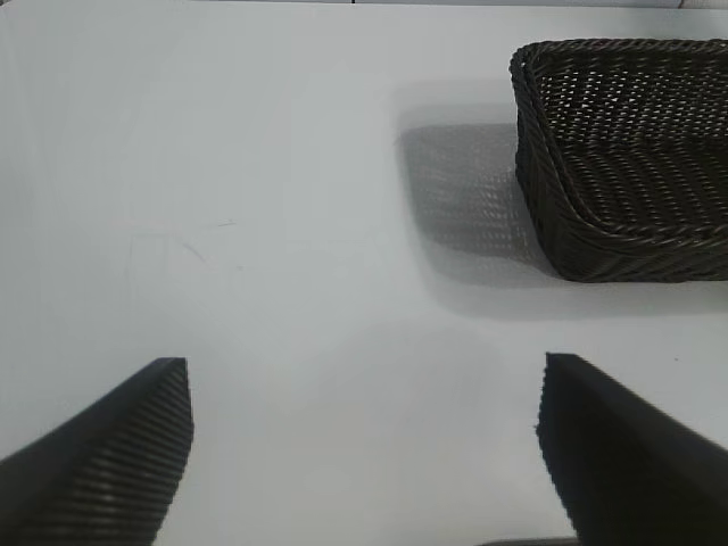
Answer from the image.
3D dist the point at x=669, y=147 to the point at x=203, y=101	16.5 inches.
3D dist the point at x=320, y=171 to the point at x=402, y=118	4.1 inches.
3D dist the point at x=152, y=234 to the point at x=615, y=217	14.0 inches.
